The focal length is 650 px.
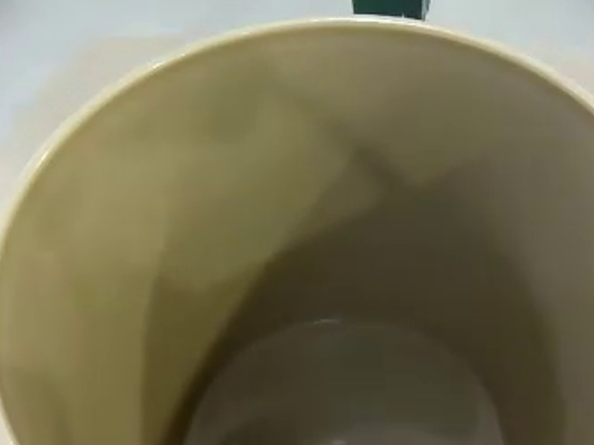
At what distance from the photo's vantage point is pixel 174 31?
247.0cm

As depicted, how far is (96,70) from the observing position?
0.525 metres

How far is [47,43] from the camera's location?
2.531m

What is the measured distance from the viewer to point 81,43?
8.131ft

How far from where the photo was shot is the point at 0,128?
2106 millimetres

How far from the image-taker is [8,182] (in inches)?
16.78
